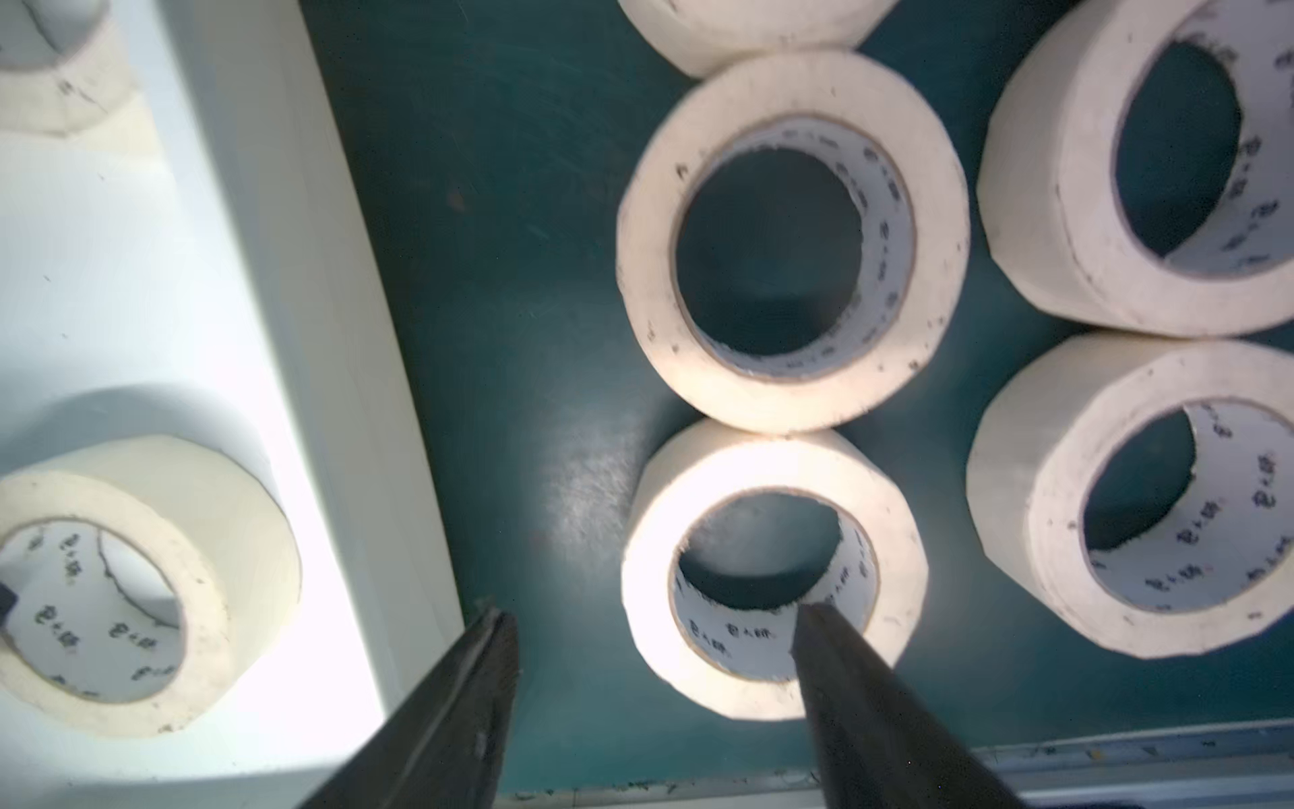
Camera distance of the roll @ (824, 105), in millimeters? 142 mm
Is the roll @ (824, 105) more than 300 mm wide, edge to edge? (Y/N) N
